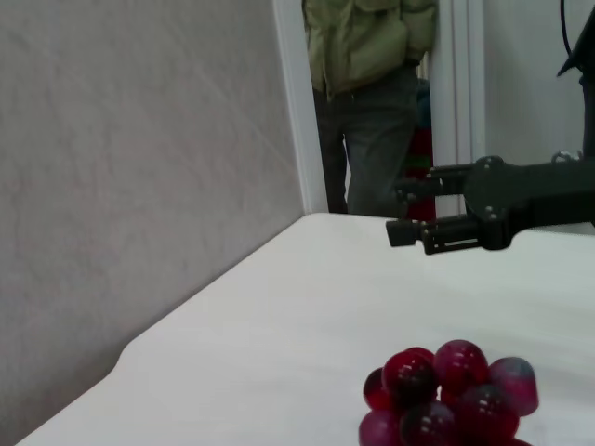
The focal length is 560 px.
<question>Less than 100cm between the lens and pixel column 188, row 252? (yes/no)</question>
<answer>Yes</answer>
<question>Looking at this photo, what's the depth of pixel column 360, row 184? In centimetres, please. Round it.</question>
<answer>Around 149cm</answer>
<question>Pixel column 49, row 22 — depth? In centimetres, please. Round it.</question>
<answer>Around 55cm</answer>
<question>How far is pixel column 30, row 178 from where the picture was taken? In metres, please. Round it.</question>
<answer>Around 0.55m</answer>
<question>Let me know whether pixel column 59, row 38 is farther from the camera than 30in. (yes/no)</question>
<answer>No</answer>
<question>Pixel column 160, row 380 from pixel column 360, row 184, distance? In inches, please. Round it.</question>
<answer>Around 39in</answer>
